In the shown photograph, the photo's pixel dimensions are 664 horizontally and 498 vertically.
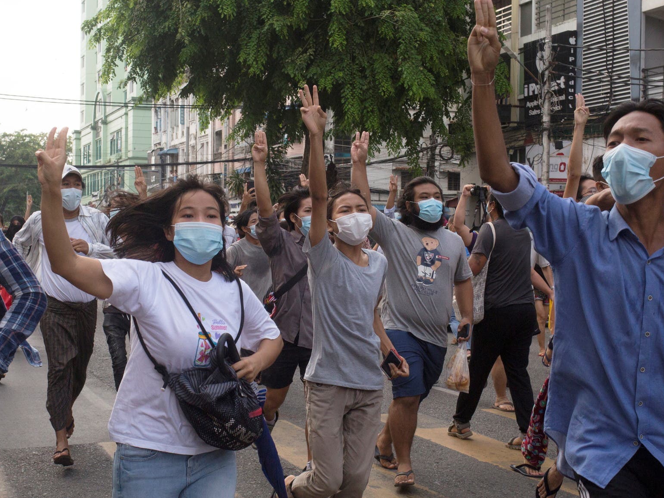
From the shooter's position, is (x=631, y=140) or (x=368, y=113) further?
(x=368, y=113)

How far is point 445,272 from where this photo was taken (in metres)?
5.70

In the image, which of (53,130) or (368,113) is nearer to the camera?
(53,130)

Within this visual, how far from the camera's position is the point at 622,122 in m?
2.98

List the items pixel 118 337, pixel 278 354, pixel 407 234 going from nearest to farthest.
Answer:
pixel 278 354
pixel 407 234
pixel 118 337

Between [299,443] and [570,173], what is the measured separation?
11.9ft

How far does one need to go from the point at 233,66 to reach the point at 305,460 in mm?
15444

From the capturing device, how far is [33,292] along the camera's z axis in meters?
3.60

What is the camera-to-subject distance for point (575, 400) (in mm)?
2865

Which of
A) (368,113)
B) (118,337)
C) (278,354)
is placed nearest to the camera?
(278,354)

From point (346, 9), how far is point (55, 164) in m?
16.4

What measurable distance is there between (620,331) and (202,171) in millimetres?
49624

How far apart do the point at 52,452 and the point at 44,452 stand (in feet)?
0.21

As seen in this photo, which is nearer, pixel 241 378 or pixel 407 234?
pixel 241 378

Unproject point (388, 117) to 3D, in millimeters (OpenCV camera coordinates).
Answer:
(1259, -2918, 19771)

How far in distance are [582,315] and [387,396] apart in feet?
21.4

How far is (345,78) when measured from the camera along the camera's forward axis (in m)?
18.8

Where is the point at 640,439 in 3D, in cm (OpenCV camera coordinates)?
(93, 57, 266)

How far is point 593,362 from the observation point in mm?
2797

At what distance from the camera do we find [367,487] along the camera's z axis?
18.3ft

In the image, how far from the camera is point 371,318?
183 inches

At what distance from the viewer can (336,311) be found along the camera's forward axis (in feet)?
15.1

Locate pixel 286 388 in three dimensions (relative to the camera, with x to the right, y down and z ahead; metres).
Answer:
(-0.36, 1.09, 6.87)
